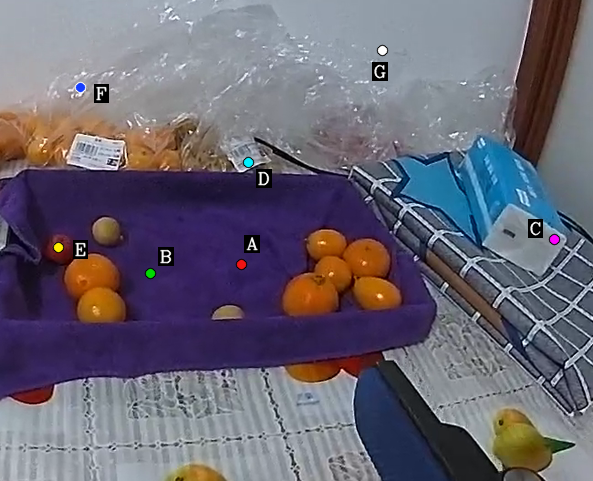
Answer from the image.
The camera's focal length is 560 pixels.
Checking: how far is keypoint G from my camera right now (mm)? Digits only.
722
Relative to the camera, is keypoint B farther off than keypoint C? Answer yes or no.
No.
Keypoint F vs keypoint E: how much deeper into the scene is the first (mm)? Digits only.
156
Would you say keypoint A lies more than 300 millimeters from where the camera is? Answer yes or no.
Yes.
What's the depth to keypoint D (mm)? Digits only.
589
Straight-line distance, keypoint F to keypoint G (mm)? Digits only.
398
